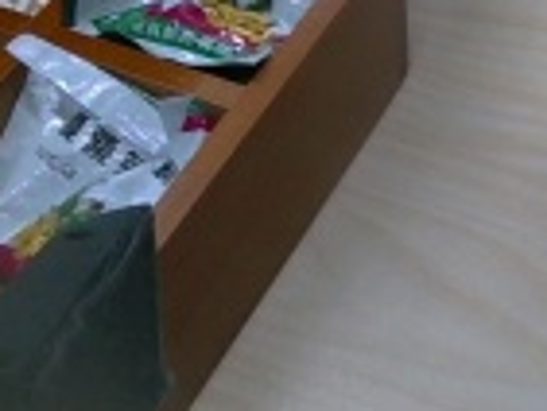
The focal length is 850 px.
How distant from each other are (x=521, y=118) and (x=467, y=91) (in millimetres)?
19

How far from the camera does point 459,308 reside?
0.666 feet

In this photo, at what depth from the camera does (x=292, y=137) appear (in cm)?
19.8

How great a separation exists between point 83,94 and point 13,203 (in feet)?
0.096

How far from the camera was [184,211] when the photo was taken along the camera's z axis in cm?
16.8

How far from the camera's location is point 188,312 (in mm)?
183

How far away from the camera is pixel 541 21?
0.256 meters

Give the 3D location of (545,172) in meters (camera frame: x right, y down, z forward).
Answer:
(0.074, -0.009, 0.222)

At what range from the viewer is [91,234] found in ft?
0.306

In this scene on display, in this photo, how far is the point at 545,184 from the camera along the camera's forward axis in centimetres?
22.0

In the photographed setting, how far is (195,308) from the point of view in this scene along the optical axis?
7.30 inches

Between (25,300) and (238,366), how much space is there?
12.9 centimetres

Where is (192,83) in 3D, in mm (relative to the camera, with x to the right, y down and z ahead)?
(-18, -27, 190)

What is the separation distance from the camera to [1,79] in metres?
0.202

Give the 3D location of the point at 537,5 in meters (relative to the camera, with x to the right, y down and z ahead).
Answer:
(0.084, -0.063, 0.260)
